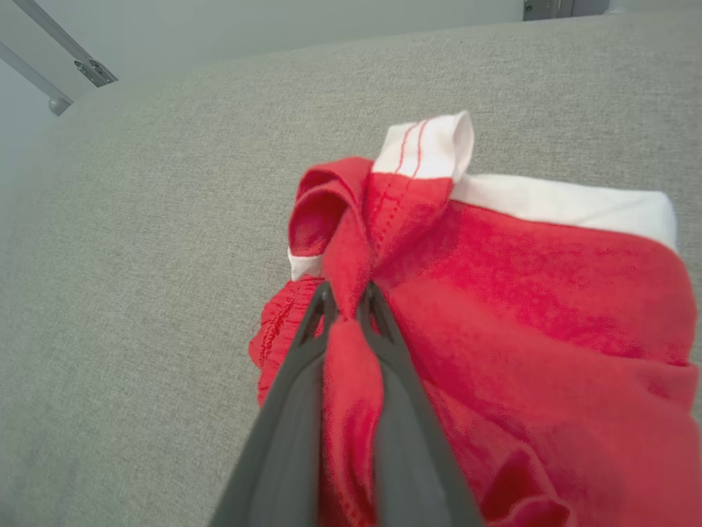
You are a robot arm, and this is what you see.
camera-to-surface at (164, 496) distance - 19.4 cm
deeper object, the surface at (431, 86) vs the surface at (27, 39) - The surface at (27, 39)
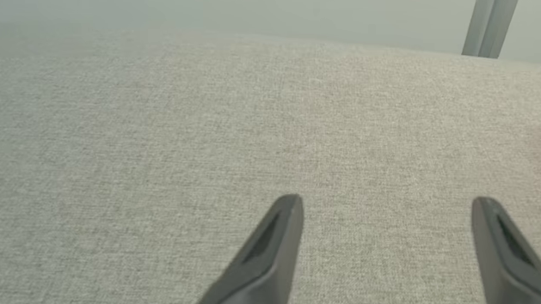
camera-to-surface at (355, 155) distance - 25.0 cm
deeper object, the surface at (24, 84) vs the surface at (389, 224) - The surface at (24, 84)
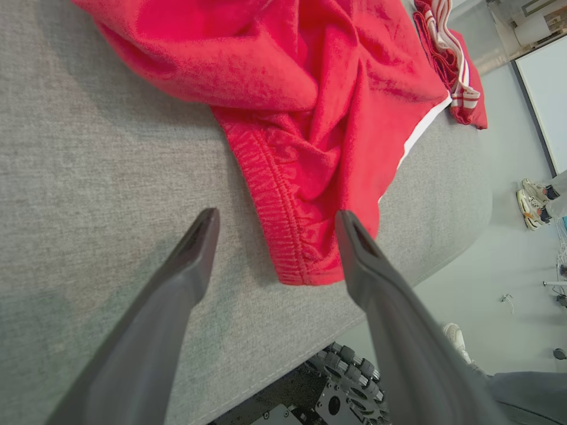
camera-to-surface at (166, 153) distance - 12.8 cm
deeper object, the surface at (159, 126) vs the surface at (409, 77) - The surface at (409, 77)
